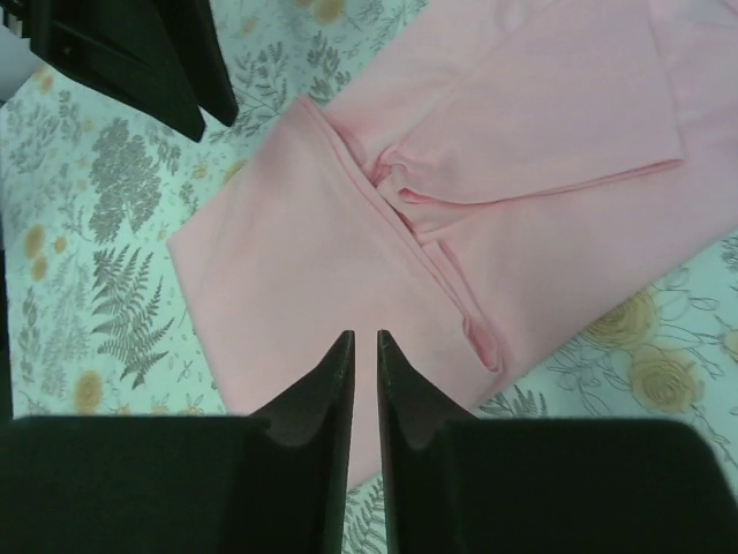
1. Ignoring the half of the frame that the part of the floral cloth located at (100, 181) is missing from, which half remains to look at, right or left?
left
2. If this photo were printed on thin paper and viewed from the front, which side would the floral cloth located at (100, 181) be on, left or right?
left
